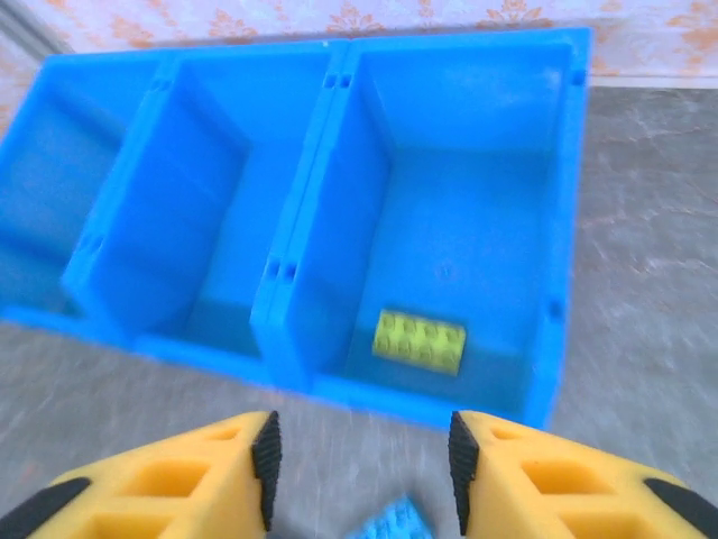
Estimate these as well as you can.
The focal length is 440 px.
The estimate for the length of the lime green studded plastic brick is 0.06 metres.
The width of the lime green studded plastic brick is 0.03 metres.
